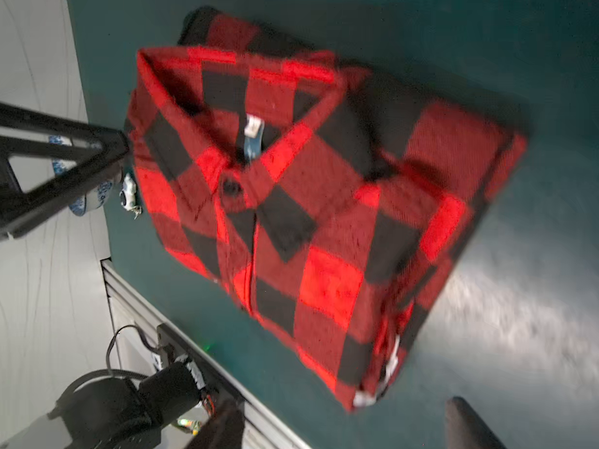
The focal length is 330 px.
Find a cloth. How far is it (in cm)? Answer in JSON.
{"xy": [328, 231], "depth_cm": 18.8}
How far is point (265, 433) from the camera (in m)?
0.383
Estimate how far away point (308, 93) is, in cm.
17.9
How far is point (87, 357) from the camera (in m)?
0.625
